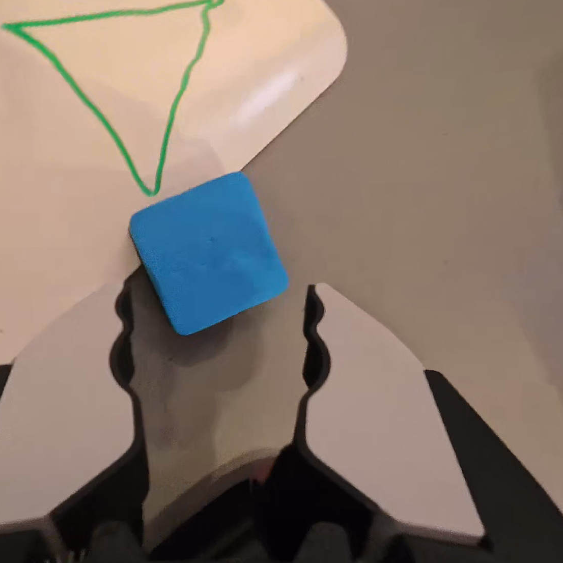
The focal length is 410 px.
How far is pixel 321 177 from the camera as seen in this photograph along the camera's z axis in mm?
193

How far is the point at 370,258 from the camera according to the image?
19.8 cm

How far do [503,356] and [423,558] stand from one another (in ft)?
0.587

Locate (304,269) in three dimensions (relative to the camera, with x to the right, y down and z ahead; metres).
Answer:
(0.008, -0.004, 0.189)

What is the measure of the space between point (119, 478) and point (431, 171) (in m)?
0.192

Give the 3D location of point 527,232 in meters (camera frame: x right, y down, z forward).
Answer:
(0.116, -0.022, 0.222)

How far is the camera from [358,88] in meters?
0.200

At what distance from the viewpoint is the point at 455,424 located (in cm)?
8.3

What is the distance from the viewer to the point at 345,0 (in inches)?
7.85

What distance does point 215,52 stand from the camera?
181 mm

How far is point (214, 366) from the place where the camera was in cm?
17.5

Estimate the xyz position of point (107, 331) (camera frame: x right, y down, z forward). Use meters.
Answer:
(-0.043, 0.013, 0.095)

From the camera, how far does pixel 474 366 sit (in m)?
0.211

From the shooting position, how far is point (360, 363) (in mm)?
95
